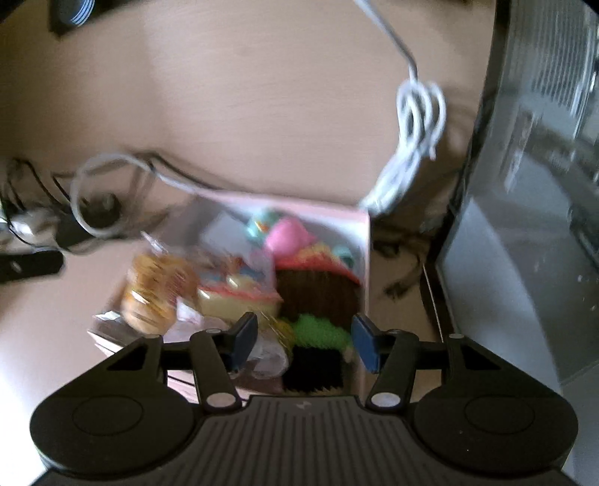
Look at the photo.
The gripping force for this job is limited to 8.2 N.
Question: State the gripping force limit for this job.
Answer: 8.2 N

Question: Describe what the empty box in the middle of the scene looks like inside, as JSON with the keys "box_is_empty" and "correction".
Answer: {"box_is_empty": false, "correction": "The box is not empty; it holds several colourful fuzzy items and things in clear plastic wrapping."}

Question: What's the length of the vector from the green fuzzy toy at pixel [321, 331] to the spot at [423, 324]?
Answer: 0.120 m

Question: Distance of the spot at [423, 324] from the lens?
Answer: 0.251 m

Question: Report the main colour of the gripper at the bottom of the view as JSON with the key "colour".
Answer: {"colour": "black"}

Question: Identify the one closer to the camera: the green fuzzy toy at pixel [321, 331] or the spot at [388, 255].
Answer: the green fuzzy toy at pixel [321, 331]

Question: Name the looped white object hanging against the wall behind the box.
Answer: It is a bundled cable.

